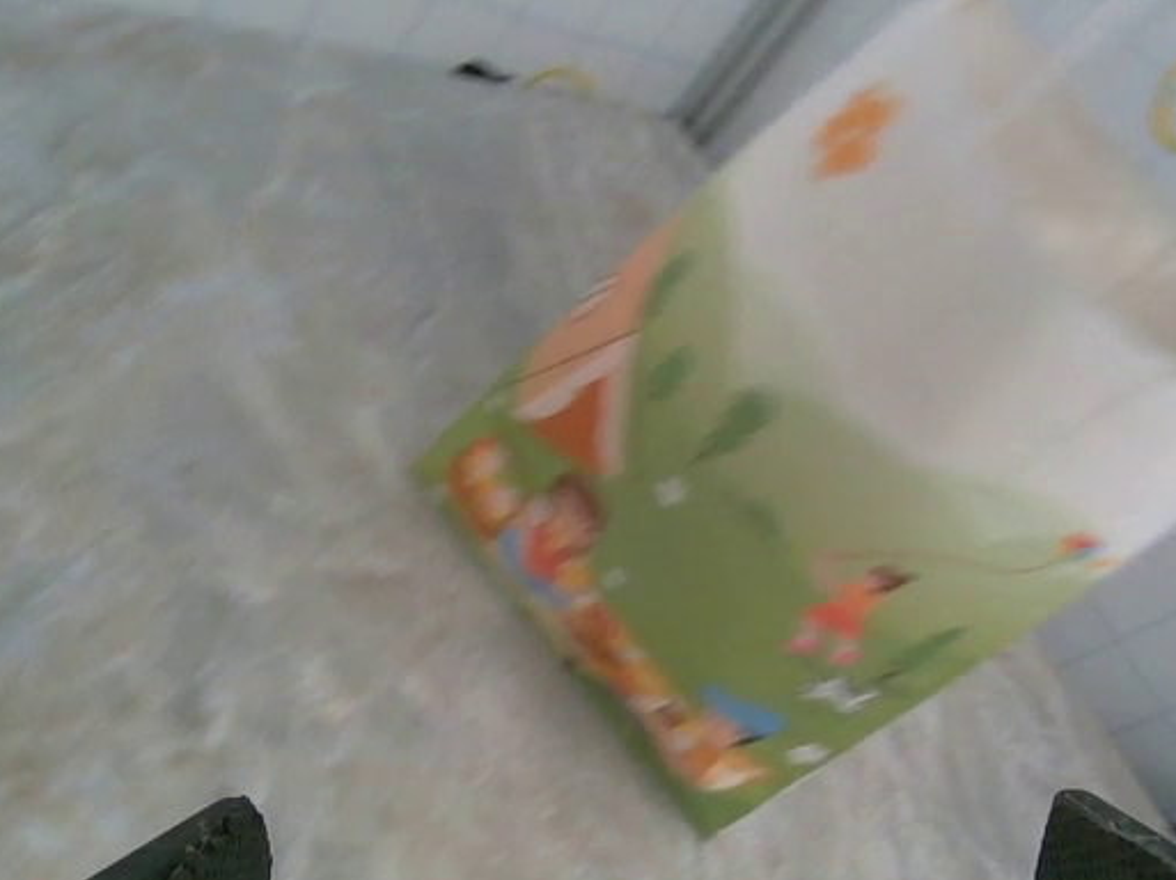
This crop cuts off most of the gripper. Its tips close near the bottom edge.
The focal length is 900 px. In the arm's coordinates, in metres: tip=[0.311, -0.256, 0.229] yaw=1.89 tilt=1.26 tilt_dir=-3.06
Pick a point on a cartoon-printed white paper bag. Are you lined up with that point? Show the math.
Cartoon-printed white paper bag: pixel (922, 367)
Spot straight below the gripper: below the image
Gap right in the image ≈ 0.095 m
Gap up in the image ≈ 0.152 m
Image right, in the arm's axes = (cos(yaw), sin(yaw)) = (cos(1.89), sin(1.89)) = (-0.314, 0.949)
Image up, in the arm's axes = (-sin(yaw), cos(yaw)) = (-0.949, -0.314)
Move = gap right · image right + gap up · image up = 0.095 · (-0.314, 0.949) + 0.152 · (-0.949, -0.314) = (-0.174, 0.042) m
Target = tip + move = (0.311, -0.256) + (-0.174, 0.042) = (0.137, -0.214) m
Distance to move = √((-0.174)² + 0.042²) = 0.179 m
Lined up (within 0.02 m)? 0.179 ≥ 0.02, so no
